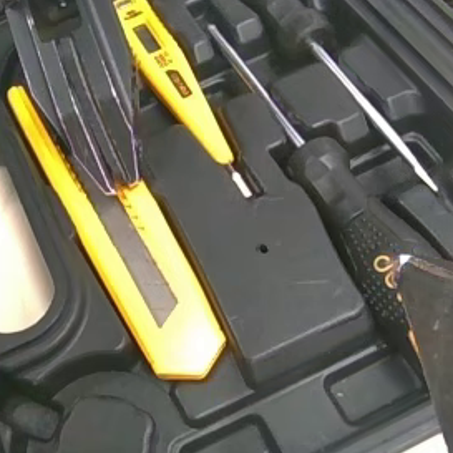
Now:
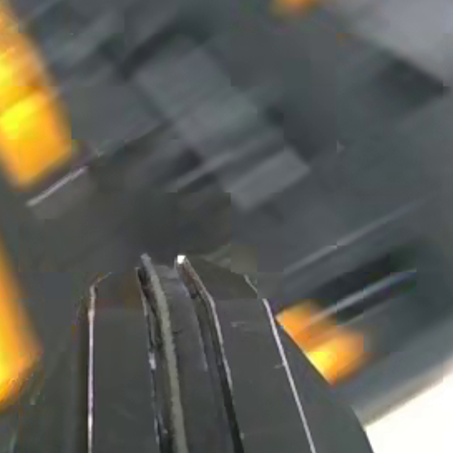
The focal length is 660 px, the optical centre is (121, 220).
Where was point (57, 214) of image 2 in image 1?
[248, 196]
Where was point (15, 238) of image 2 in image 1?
[214, 216]
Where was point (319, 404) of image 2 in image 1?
on the gripper
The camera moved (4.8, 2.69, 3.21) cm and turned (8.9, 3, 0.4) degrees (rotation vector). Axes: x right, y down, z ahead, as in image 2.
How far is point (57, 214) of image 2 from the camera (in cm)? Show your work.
Match in image 1: (248, 196)
Lens distortion: small
With the camera's turn undone = (248, 196) rotated by (-8.9, -3, -0.4) degrees = (213, 298)
Parallax in x = 213 − 57 = 156 px
Pixels from centre = 213 − 121 = 92 px
Depth = (focal length × move right − pixels from centre × move ahead) ÷ parallax = (660 × 4.8 − 92 × 3.21) ÷ 156 = (3168 − 295.32) ÷ 156 = 2872.68 ÷ 156 = 18.4 cm
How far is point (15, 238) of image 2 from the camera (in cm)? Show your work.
Match in image 1: (214, 216)
Lens distortion: small
With the camera's turn undone = (214, 216) rotated by (-8.9, -3, -0.4) degrees = (180, 318)
Parallax in x = 180 − 15 = 165 px
Pixels from centre = 180 − 121 = 59 px
Depth = (focal length × move right − pixels from centre × move ahead) ÷ parallax = (660 × 4.8 − 59 × 3.21) ÷ 165 = (3168 − 189.39) ÷ 165 = 2978.61 ÷ 165 = 18.1 cm
